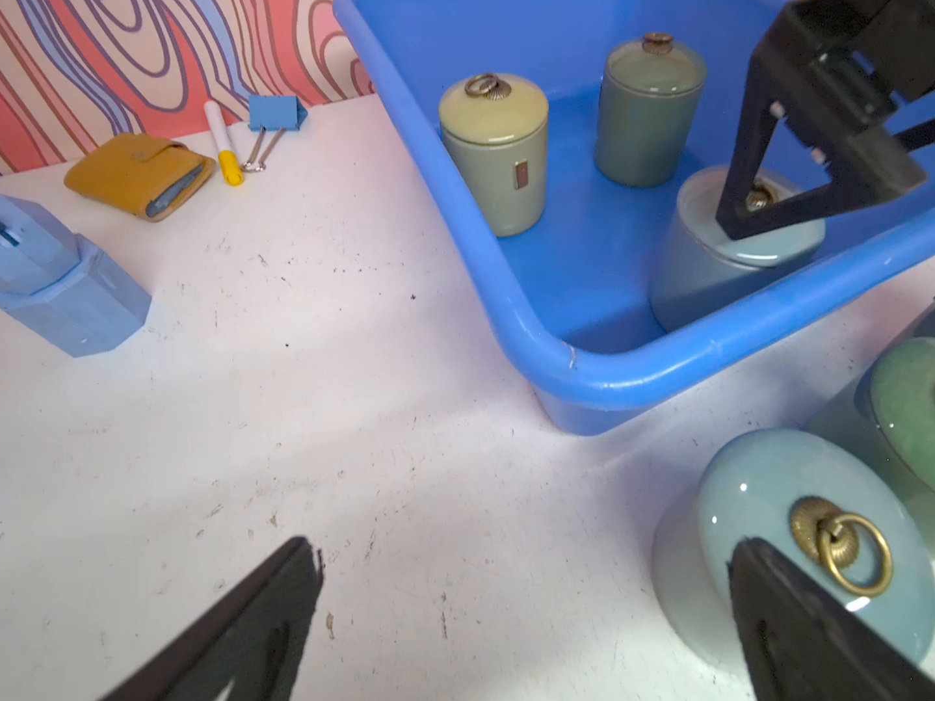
Should you shift left or right to be lined up with the green canister? Tell me briefly.
Right, judging by the image.

how far is the green canister in front of gripper along the direction its pointing
Use mm. Answer in a sentence.
I'd say 308 millimeters.

To point directly at the green canister, which way does the arm need to shift in the wrist camera view, upward or downward? Answer in a sentence.
It's up.

